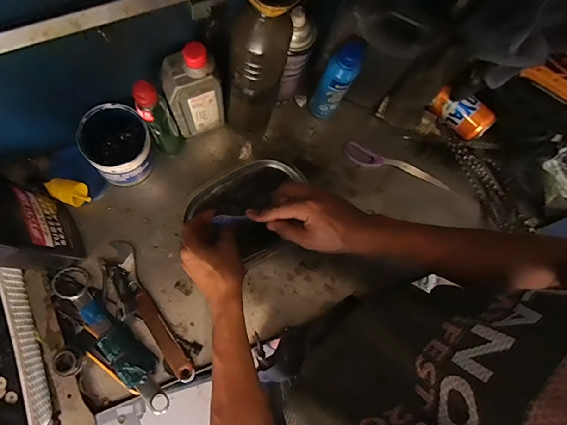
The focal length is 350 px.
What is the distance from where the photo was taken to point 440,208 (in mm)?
635

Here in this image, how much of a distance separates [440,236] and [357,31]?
306 millimetres

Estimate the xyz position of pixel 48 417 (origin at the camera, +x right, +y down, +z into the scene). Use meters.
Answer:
(-0.332, 0.290, 0.450)

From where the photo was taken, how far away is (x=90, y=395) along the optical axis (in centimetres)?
48.7

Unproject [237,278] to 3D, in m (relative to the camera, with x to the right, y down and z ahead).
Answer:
(-0.060, 0.084, 0.439)

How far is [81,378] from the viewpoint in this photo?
0.490 meters

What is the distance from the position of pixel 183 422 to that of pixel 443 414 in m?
1.272

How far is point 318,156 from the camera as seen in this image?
630mm

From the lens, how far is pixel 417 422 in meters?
0.256

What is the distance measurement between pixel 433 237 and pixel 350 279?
181mm

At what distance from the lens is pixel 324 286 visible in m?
0.573

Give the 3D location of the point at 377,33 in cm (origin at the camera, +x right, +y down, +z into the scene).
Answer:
(12.7, -24.9, 51.1)

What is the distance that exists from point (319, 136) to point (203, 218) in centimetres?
26.8

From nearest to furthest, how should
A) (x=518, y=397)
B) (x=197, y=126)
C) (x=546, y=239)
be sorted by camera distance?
1. (x=518, y=397)
2. (x=546, y=239)
3. (x=197, y=126)

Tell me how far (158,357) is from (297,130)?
0.447m

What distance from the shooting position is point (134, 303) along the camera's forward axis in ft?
1.675

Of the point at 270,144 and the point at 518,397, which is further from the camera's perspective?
the point at 270,144

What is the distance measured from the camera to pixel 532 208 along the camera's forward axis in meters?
0.641

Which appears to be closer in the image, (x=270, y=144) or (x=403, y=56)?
(x=403, y=56)

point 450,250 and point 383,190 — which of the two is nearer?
point 450,250

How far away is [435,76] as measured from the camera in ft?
2.057

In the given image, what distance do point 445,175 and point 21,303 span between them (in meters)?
0.720

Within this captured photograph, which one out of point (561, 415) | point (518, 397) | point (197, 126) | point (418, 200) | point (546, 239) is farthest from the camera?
point (418, 200)
